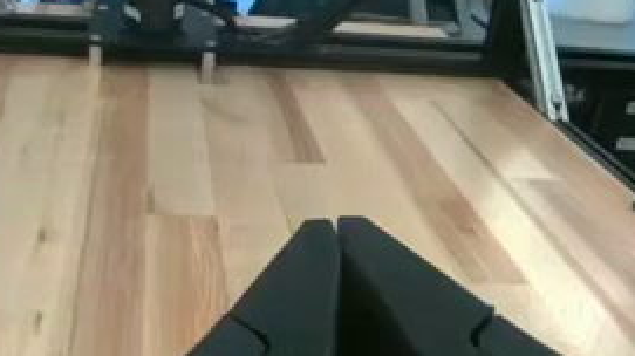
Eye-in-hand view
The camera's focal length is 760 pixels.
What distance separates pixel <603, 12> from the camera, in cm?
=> ~416.1 centimeters.
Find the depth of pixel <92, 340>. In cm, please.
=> ~35.6 centimeters.
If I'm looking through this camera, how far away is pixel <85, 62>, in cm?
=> ~69.9 centimeters.
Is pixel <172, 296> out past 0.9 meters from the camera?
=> No.
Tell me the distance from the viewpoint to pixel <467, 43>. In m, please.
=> ~0.834 meters.
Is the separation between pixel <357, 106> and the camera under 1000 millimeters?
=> Yes.
